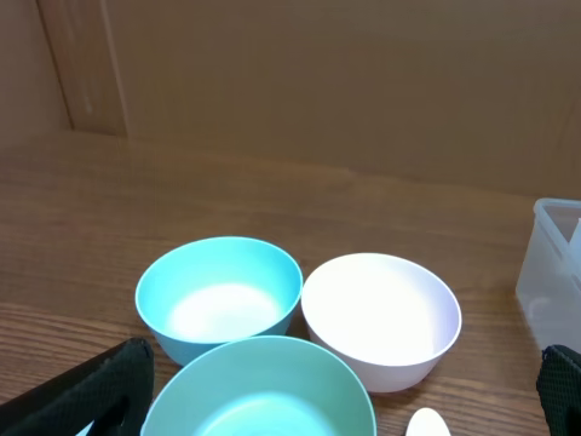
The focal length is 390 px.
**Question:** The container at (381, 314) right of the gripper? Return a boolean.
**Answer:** true

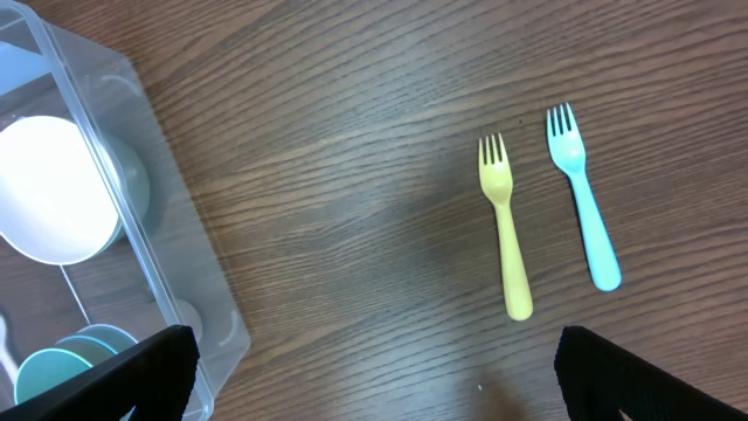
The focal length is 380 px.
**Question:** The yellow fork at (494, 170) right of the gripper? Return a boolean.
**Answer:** true

